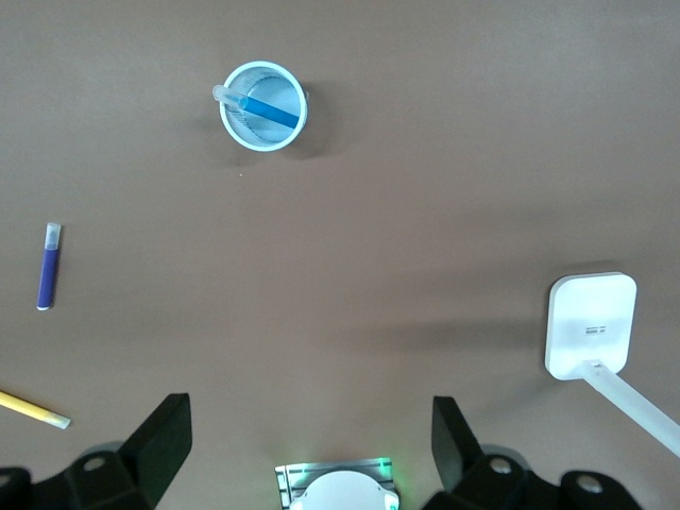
**Would pixel (299, 325) be farther from the viewpoint than the marker seen at (270, 112)? (yes/no)**
yes

**Would pixel (159, 387) be farther from the viewpoint than pixel (281, 189)? (yes/no)**
yes

**Find the depth of pixel (115, 54). Roughly is fine. Don't use digits.**
fifty centimetres

**How far off is pixel (320, 16) from the marker seen at (270, 112)? Roughly is fine. Don't use digits.**
fourteen centimetres

**90 centimetres: is pixel (320, 16) farther than that from the camera? (yes/no)**
no

**Does pixel (415, 126) lie beyond 28 centimetres of the camera? (yes/no)**
yes

